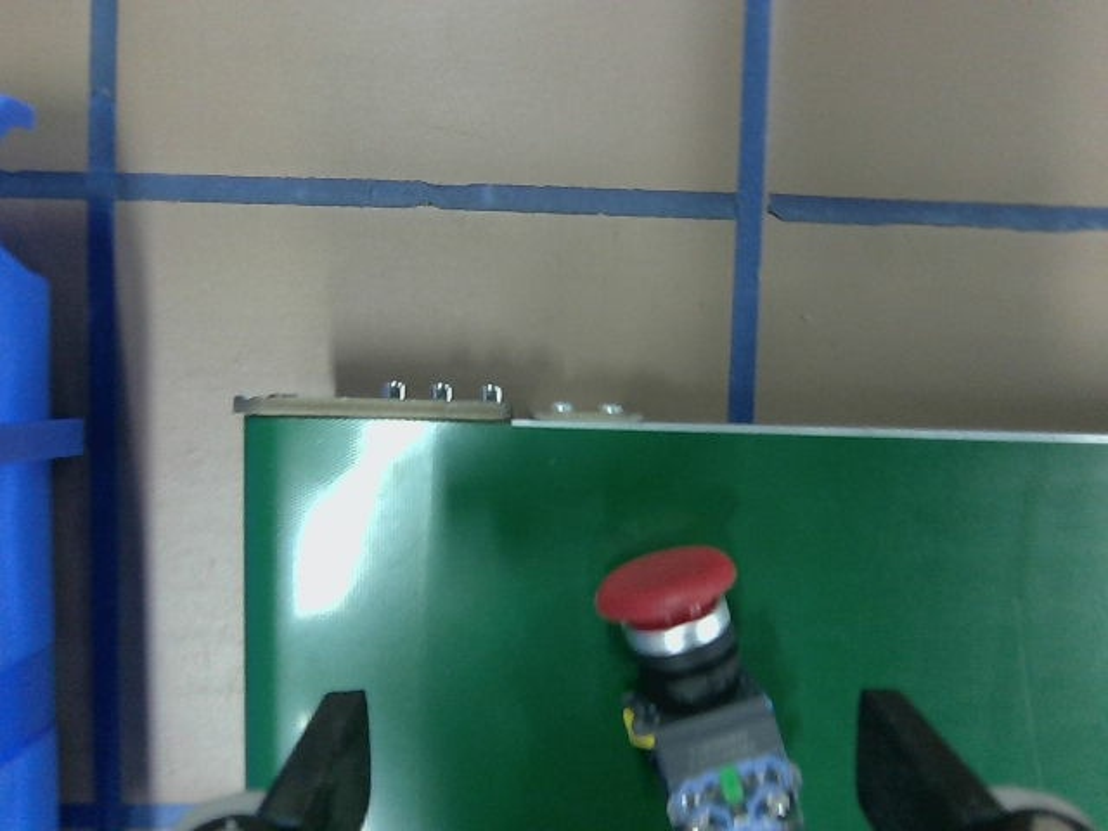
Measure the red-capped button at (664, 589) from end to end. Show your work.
Real size ~ 4.4 cm
Edge pixels: (598, 607), (735, 570)
Size in pixels = sqrt((735 - 598)**2 + (607 - 570)**2) = 142 px
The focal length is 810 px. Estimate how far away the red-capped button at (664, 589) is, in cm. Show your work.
Depth = focal length * real size / size in pixels = 810 * 4.4 / 142 = 25.1 cm
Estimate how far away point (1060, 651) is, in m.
0.257
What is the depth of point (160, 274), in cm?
30.7
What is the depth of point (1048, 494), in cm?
25.4
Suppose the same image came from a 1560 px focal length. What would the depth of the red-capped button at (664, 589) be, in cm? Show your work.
Depth = focal length * real size / size in pixels = 1560 * 4.4 / 142 = 48.3 cm
